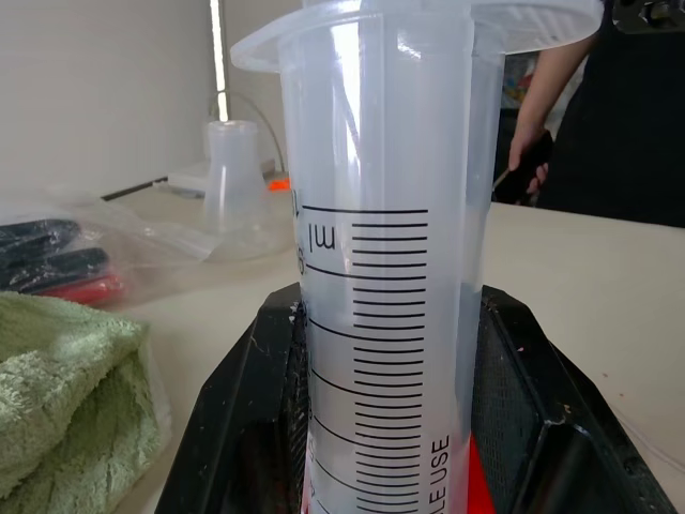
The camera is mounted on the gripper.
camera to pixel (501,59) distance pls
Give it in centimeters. 7 centimeters.
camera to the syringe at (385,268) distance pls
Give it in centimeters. 7 centimeters.
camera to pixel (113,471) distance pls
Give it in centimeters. 19 centimeters.
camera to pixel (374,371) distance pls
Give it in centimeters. 7 centimeters.
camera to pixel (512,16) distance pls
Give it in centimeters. 6 centimeters.
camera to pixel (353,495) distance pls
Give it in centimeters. 8 centimeters.
